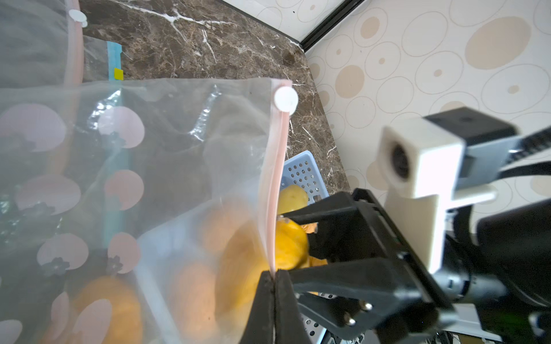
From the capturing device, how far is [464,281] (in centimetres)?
13.4

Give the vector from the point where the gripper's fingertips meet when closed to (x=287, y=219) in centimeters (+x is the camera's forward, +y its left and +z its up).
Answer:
(5.1, -1.1, 1.6)

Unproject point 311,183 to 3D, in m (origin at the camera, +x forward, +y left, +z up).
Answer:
(0.420, -0.082, -0.025)

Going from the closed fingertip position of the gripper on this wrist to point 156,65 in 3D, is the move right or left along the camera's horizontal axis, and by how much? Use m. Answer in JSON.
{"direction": "left", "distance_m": 0.188}

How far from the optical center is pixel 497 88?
487mm

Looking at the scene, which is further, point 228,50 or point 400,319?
point 228,50

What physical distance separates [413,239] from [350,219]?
0.045 metres

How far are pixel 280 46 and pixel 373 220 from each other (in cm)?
61.5

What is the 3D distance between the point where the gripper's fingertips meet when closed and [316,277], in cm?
3.1

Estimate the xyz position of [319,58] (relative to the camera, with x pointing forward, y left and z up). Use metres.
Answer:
(0.764, -0.181, 0.416)

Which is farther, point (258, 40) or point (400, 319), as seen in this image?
point (258, 40)

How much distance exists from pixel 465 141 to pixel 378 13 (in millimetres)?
754

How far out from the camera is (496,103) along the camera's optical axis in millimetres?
493

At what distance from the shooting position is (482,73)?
0.499 m

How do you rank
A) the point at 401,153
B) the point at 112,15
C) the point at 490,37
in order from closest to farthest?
the point at 401,153
the point at 112,15
the point at 490,37

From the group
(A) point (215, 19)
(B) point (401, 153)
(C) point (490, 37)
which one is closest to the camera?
(B) point (401, 153)

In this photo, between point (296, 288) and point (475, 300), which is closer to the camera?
point (296, 288)

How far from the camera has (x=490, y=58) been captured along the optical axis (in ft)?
1.596

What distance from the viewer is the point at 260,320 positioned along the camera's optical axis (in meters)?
0.066

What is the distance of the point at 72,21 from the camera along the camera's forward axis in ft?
0.759

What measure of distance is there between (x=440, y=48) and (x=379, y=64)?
15.5cm

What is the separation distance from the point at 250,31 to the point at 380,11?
43.5 cm

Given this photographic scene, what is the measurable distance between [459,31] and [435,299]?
2.329 feet

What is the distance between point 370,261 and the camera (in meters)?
0.116

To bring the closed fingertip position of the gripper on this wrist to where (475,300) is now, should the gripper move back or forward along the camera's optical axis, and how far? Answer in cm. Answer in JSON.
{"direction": "forward", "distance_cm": 4.2}

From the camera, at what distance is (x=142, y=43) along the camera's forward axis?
30.4cm

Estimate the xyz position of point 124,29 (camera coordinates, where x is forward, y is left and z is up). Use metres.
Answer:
(0.289, 0.224, 0.199)
